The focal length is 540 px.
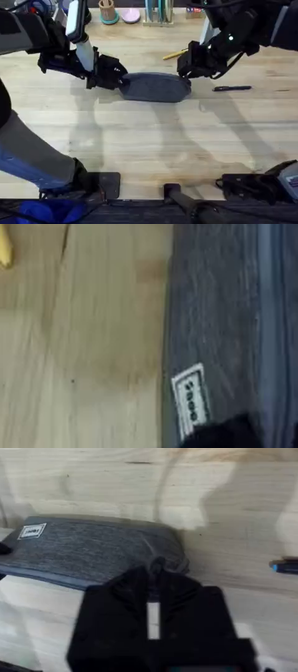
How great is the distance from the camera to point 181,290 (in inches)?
10.00

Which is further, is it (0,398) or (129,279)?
(129,279)

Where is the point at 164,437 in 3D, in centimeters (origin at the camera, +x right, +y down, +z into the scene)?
(0.7, 5.0, 26.3)

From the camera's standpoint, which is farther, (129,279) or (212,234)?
(129,279)

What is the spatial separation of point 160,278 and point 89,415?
0.302 ft

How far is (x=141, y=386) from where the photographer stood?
0.28m

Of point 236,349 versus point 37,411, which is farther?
point 37,411

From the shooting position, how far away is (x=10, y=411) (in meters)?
0.28

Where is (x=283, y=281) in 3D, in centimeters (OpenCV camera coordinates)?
(5.1, -2.1, 21.1)

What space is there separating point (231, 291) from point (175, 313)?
4.2 centimetres

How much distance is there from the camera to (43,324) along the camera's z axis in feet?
0.99

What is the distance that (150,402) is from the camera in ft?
0.91

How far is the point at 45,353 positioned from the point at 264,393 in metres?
0.14

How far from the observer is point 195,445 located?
0.15 m

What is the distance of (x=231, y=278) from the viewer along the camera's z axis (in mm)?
221

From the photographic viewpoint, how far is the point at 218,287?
0.23 metres

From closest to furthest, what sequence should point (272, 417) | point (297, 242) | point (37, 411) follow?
1. point (272, 417)
2. point (297, 242)
3. point (37, 411)

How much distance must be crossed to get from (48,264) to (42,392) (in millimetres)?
81

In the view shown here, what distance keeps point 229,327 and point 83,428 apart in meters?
0.10

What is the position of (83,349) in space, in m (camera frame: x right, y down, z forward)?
(-0.035, 0.007, 0.293)

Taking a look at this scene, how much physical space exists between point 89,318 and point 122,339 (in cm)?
2.3

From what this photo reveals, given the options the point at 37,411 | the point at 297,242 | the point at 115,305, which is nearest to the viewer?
the point at 297,242

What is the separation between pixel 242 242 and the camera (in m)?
0.22
